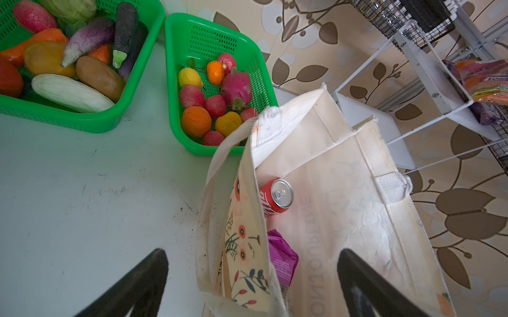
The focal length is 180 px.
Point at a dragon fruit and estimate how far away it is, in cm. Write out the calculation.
Position in the image: (237, 87)
Endpoints: (230, 107), (244, 72)
Size in the image = sqrt((244 - 230)^2 + (107 - 72)^2) = 38 px
Physical size ≈ 9.6 cm
Distance = focal length * physical size / size in the image = 180 * 9.6 / 38 = 45.5 cm
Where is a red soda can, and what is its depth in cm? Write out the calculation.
Position in the image: (276, 193)
Endpoints: (272, 180), (281, 212)
Size in the image = sqrt((281 - 272)^2 + (212 - 180)^2) = 33 px
Physical size ≈ 6.1 cm
Distance = focal length * physical size / size in the image = 180 * 6.1 / 33 = 33.3 cm
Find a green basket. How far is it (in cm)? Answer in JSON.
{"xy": [150, 12], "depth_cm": 43.4}
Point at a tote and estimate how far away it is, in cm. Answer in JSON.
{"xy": [352, 209], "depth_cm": 27.7}
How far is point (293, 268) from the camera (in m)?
0.277
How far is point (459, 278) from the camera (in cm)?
57.1
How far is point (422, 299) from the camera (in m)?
0.193
